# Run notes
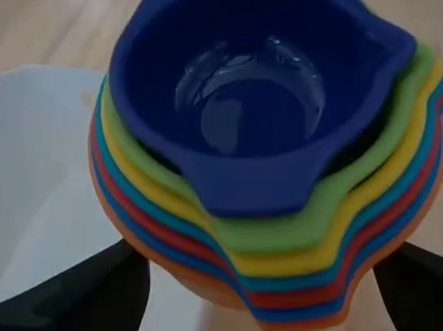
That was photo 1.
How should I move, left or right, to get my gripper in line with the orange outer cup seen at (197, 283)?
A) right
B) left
B
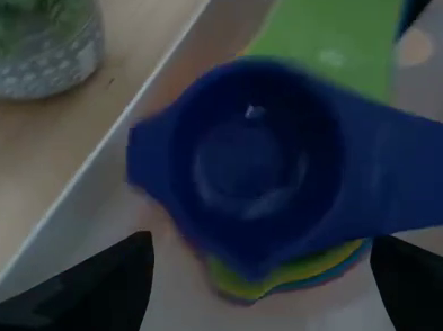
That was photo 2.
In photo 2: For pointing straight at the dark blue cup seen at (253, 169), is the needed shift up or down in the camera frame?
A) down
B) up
B
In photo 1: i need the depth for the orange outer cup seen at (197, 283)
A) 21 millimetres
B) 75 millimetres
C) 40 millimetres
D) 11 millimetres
B
